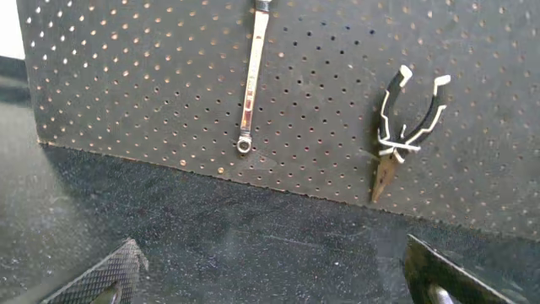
Question: how far is it the wrench at (249, 84) to the spot at pixel (384, 155)
A: 309 millimeters
B: 178 millimeters
C: 538 millimeters
D: 938 millimeters
Answer: B: 178 millimeters

Question: how far is it the spot at pixel (233, 65) to the spot at pixel (52, 165)
A: 259 millimeters
B: 724 millimeters
C: 1210 millimeters
D: 433 millimeters
Answer: A: 259 millimeters

Question: how far is it the spot at pixel (94, 133) to the spot at pixel (222, 140)
A: 81 millimeters
B: 176 millimeters
Answer: B: 176 millimeters

Question: how far is it the spot at pixel (348, 260) to the spot at pixel (127, 171)
A: 1302 millimeters
B: 788 millimeters
C: 289 millimeters
D: 477 millimeters
Answer: C: 289 millimeters

Question: Less than 200 millimeters from the camera: is that where the wrench at (249, 84) is?
A: Yes
B: No
Answer: B: No

Question: I want to know how far the spot at pixel (52, 165) is from the camera.
A: 559 millimeters
B: 207 millimeters
C: 340 millimeters
Answer: C: 340 millimeters

Question: How far away does the spot at pixel (127, 171) sit from the point where this was shot?
A: 354 millimeters
B: 774 millimeters
Answer: A: 354 millimeters

